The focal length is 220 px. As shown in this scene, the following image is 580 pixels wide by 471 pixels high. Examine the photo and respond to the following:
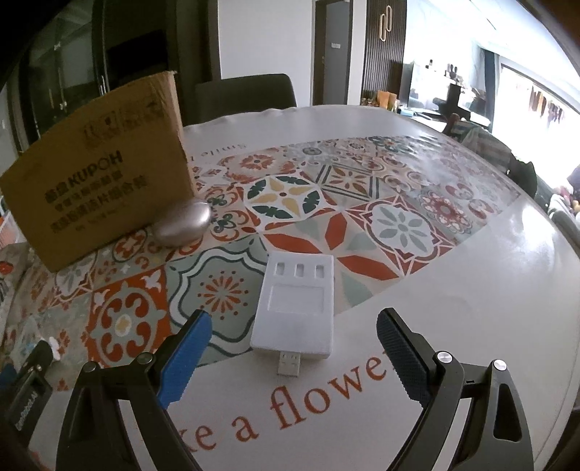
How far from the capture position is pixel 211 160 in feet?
1.041

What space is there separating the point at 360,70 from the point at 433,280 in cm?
288.4

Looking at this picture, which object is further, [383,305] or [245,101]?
[245,101]

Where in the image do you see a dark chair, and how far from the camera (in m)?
(243, 94), 0.625 m

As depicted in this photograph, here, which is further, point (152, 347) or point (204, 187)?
point (204, 187)

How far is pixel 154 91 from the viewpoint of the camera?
12.5 cm

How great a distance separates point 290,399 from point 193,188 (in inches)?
8.40

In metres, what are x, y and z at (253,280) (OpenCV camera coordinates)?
(-0.031, 0.024, 0.168)

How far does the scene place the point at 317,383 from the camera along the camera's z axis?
0.118 metres

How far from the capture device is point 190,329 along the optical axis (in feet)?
0.288

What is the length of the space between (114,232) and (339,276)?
23.7 centimetres

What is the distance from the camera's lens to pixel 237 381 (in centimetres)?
11.7

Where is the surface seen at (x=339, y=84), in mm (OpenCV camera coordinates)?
(682, -2422, 2585)

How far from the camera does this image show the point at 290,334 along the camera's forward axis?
124mm

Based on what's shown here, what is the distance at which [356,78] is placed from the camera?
6.761 ft

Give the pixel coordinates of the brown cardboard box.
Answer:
(98, 170)

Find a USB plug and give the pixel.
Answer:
(295, 307)

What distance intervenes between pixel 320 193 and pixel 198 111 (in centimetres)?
64.6

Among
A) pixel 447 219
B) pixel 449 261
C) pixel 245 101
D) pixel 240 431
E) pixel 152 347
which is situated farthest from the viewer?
pixel 245 101

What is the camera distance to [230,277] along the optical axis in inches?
6.69
